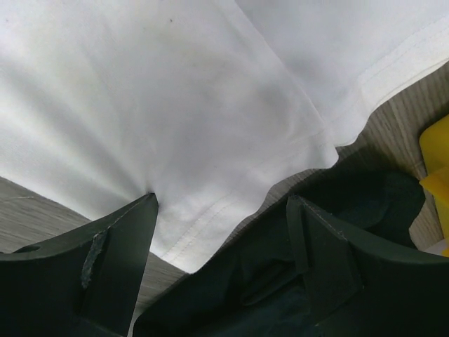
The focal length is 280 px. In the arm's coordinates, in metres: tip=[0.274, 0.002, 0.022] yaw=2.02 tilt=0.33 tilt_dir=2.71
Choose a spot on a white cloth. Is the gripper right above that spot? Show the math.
White cloth: at (193, 102)
Where the gripper would land: (218, 195)
Gap right in the picture ≈ -0.009 m
Gap up in the picture ≈ 0.053 m
Picture right, in the arm's axes = (cos(yaw), sin(yaw)) = (cos(2.02), sin(2.02)) = (-0.434, 0.901)
Picture up, in the arm's axes = (-sin(yaw), cos(yaw)) = (-0.901, -0.434)
Move = gap right · picture right + gap up · picture up = -0.009 · (-0.434, 0.901) + 0.053 · (-0.901, -0.434) = (-0.044, -0.031) m
New position = tip + move = (0.274, 0.002) + (-0.044, -0.031) = (0.230, -0.029) m
Length of the move = √((-0.044)² + (-0.031)²) = 0.054 m
Lined up (within 0.02 m)? 0.054 ≥ 0.02, so no
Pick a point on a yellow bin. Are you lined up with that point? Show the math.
Yellow bin: at (433, 140)
Where the gripper would land: (218, 195)
Gap right in the picture ≈ 0.130 m
Gap up in the picture ≈ 0.021 m
Picture right, in the arm's axes = (cos(yaw), sin(yaw)) = (cos(2.02), sin(2.02)) = (-0.434, 0.901)
Picture up, in the arm's axes = (-sin(yaw), cos(yaw)) = (-0.901, -0.434)
Move = gap right · picture right + gap up · picture up = 0.130 · (-0.434, 0.901) + 0.021 · (-0.901, -0.434) = (-0.075, 0.108) m
New position = tip + move = (0.274, 0.002) + (-0.075, 0.108) = (0.199, 0.110) m
Length of the move = √((-0.075)² + 0.108²) = 0.131 m
Lined up (within 0.02 m)? 0.131 ≥ 0.02, so no
